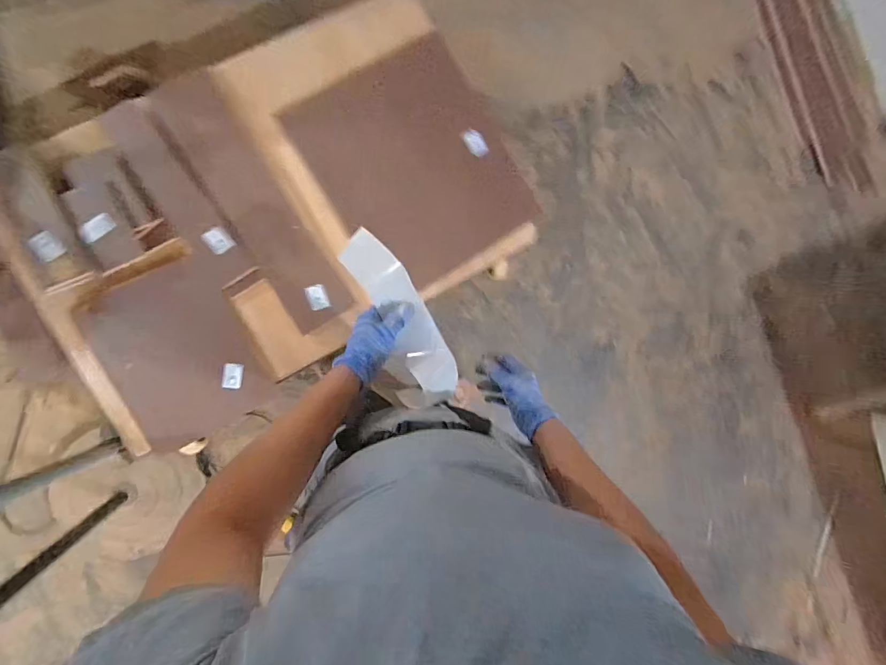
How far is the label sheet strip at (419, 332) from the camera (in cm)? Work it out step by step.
Edge pixels: (351, 236), (439, 398)
Physical size ≈ 24.2 cm
Size in pixels = √((439 - 351)² + (398 - 236)²) = 184 px
Focal length ≈ 420 px
Depth = focal length × physical size / size in pixels = 420 × 24.2 / 184 = 55.2 cm
